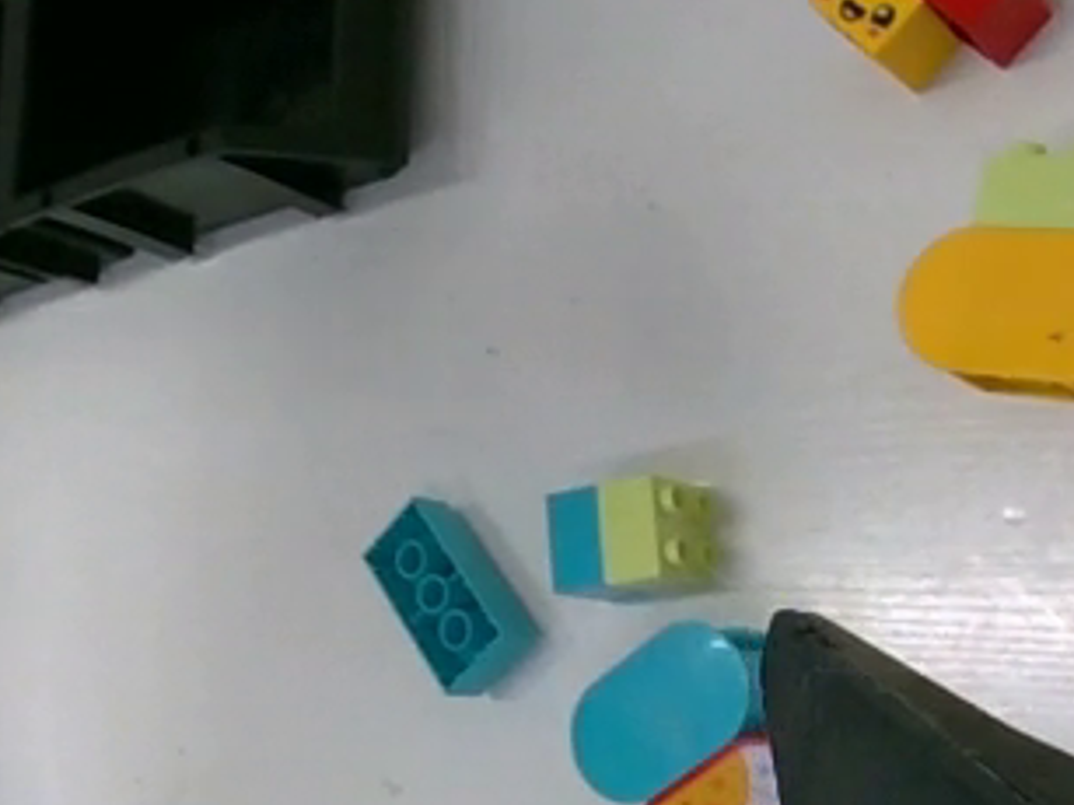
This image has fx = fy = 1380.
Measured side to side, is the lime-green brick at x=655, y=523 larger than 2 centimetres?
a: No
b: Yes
b: Yes

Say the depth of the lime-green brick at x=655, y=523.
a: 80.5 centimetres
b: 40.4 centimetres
b: 40.4 centimetres

